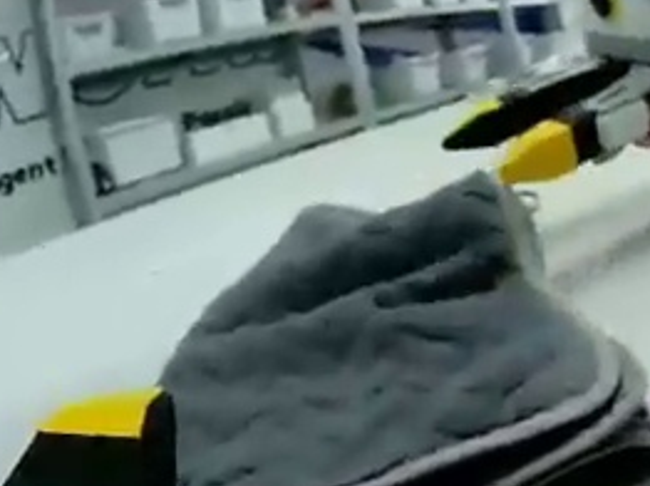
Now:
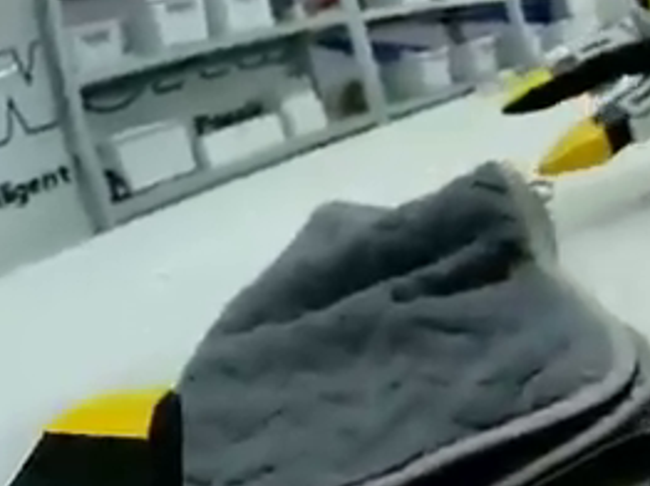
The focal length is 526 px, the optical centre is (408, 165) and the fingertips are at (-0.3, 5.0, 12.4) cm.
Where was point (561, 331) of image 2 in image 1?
[547, 343]
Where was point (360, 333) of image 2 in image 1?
[345, 338]
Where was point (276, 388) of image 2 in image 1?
[258, 390]
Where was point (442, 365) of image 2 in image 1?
[426, 373]
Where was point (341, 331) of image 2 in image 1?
[324, 335]
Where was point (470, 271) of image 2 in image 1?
[455, 280]
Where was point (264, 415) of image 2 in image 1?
[245, 417]
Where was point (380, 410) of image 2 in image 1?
[363, 415]
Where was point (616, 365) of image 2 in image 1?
[600, 379]
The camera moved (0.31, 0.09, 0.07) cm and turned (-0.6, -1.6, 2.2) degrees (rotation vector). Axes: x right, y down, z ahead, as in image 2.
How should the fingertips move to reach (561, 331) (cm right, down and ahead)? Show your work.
In image 1: (547, 343)
Lens distortion: too large to triangulate
Estimated depth: about 16.5 cm
Right of the camera: about 5.1 cm
Down from the camera: about 5.6 cm
Offset = (right, down, depth) - fingertips = (5.1, 5.6, 16.5) - (-0.3, 5.0, 12.4) = (5.4, 0.6, 4.1) cm
Is that point where the fingertips would close? no
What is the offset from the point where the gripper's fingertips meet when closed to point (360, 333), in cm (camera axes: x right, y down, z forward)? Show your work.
In image 1: (345, 338)
Lens distortion: too large to triangulate
Estimated depth: about 20.3 cm
Right of the camera: about -1.9 cm
Down from the camera: about 6.8 cm
Offset = (right, down, depth) - fingertips = (-1.9, 6.8, 20.3) - (-0.3, 5.0, 12.4) = (-1.6, 1.8, 7.9) cm
Is that point where the fingertips would close? no
